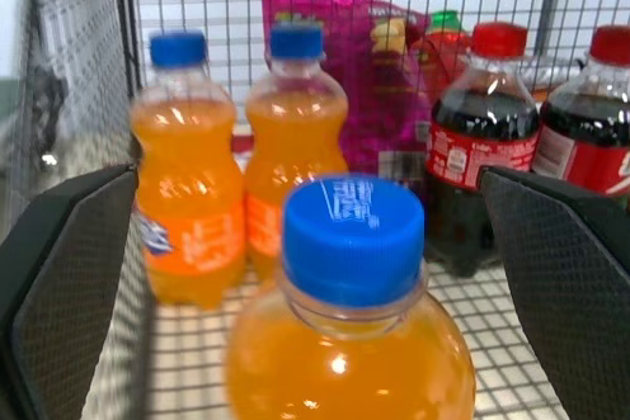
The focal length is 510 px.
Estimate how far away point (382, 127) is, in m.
0.362
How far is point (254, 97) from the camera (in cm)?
27.8
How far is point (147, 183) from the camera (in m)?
0.277
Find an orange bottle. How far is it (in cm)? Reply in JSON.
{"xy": [296, 105], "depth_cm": 27.2}
